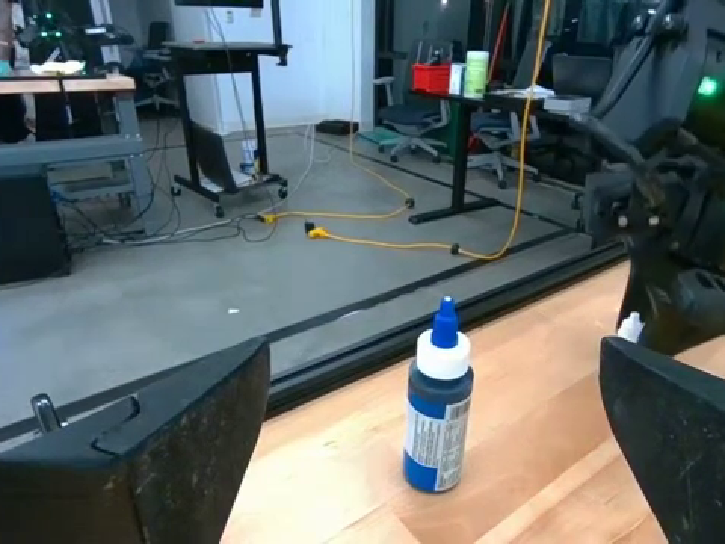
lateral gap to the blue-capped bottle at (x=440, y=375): Right: 0.013 meters.
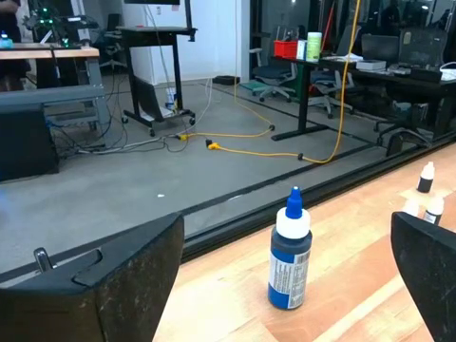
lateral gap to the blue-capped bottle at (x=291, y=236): Right: 0.013 meters.
